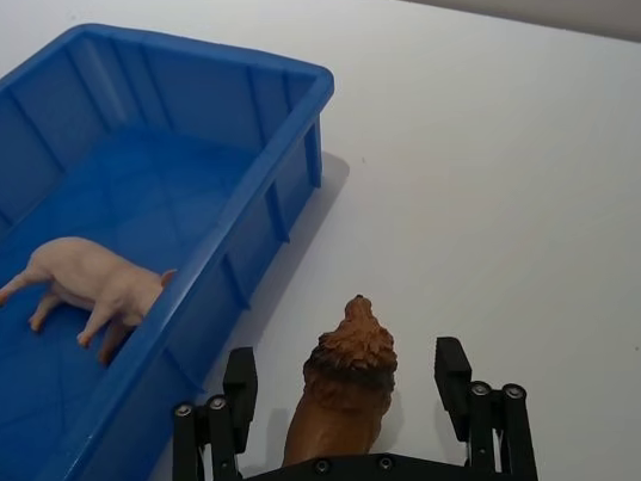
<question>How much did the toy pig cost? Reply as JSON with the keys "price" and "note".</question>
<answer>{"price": null, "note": "The price can't be told from the photo."}</answer>
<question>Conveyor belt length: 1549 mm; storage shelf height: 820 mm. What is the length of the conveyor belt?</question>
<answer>1549 mm</answer>
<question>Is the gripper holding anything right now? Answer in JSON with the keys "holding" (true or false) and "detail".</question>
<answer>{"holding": false, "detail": "The jaws are open on either side of a brown toy animal, with a gap on both sides."}</answer>
<question>How far away from the viewer does the lion at (x=345, y=384) sit? I need it in meters. No need to be exact. Leave out the unit.</question>
<answer>0.16</answer>
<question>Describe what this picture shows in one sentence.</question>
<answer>A black gripper is open around a brown toy animal with a shaggy mane on a white surface, next to a blue plastic bin with a pink toy pig inside.</answer>
